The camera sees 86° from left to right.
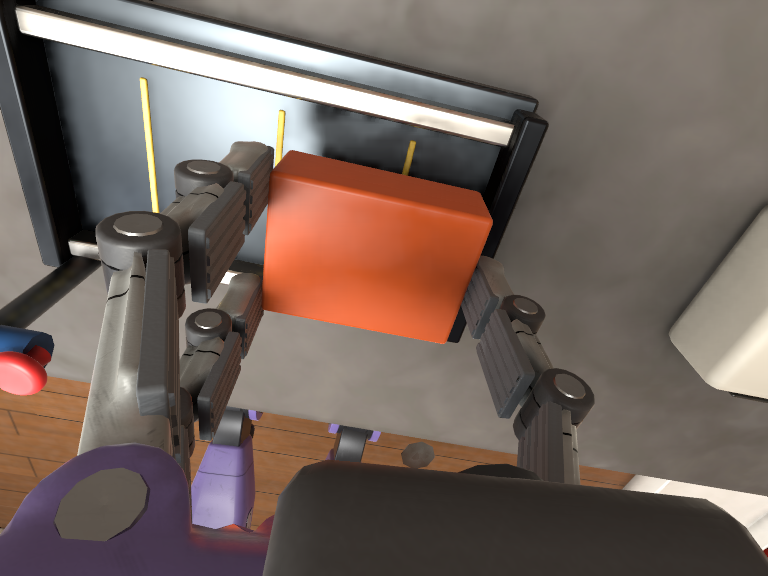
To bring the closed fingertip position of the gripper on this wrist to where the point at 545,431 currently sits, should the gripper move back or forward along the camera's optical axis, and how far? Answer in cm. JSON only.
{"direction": "back", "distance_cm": 5.4}

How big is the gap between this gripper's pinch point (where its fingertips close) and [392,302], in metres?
0.017

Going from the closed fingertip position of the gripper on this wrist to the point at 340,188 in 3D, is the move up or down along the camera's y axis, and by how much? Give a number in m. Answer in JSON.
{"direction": "up", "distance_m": 0.031}

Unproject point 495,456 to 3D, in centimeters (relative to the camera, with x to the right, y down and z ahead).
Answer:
(41.2, 62.2, 152.3)

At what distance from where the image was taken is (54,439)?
1.554m

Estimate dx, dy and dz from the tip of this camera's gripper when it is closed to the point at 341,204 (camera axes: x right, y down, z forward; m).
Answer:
(-0.009, -0.026, -0.010)

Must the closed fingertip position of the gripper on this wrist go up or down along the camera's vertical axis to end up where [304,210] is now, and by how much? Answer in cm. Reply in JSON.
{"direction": "up", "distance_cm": 2.5}

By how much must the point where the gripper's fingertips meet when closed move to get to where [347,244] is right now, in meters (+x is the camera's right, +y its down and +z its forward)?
(-0.008, -0.013, -0.002)

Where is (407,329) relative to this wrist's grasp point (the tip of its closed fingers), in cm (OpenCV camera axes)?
(1.6, 2.0, 1.9)

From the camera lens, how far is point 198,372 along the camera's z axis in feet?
0.408

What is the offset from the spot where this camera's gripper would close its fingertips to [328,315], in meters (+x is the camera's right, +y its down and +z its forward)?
(-0.017, 0.014, 0.016)

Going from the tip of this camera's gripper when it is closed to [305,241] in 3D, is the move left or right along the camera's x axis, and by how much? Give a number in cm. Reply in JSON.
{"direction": "left", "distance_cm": 2.3}

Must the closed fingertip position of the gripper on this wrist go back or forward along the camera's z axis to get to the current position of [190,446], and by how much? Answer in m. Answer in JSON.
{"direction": "back", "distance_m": 0.034}

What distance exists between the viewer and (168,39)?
0.163 m

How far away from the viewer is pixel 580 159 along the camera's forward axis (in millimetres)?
205

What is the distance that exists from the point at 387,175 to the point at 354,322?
0.061 metres

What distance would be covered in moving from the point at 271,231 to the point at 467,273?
75mm

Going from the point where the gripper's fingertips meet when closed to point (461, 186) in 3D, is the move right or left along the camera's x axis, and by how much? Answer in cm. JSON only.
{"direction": "right", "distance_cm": 4.3}

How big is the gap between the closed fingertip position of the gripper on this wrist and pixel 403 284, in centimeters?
1.5
